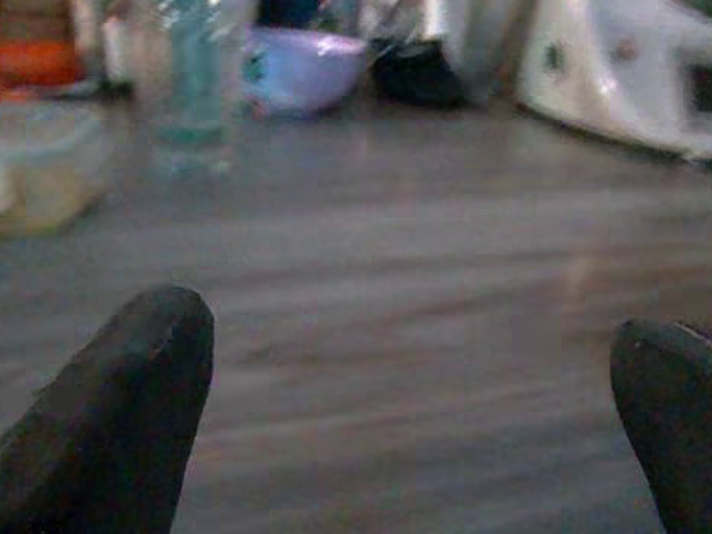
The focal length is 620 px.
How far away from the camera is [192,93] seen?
1.293ft

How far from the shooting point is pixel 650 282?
0.928ft

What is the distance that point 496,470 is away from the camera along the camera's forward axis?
0.563 ft

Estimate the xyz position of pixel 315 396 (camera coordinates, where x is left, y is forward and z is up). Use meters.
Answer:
(0.013, 0.197, -0.042)

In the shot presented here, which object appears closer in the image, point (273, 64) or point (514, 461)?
point (514, 461)

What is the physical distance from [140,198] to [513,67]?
47.1 centimetres

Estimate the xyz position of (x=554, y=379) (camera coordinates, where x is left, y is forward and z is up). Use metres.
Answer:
(-0.069, 0.212, -0.039)

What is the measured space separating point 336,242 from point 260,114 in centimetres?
24.8

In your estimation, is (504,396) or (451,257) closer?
(504,396)

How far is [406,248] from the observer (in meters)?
0.30

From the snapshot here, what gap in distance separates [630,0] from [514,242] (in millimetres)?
344

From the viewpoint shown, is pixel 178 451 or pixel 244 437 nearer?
pixel 178 451

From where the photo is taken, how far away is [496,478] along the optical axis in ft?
0.56

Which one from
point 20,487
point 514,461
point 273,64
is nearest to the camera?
point 20,487

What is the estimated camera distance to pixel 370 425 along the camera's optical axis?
186mm

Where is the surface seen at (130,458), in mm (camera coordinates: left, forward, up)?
(25, 68, -21)

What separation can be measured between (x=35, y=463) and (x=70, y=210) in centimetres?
28.7

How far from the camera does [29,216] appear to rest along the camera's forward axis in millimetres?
298

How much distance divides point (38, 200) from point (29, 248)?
0.100ft

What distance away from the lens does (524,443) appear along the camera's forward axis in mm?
182

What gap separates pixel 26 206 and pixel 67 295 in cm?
7.5

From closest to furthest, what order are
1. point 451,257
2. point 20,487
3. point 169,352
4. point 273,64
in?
point 20,487
point 169,352
point 451,257
point 273,64

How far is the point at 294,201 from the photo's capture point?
0.35 m
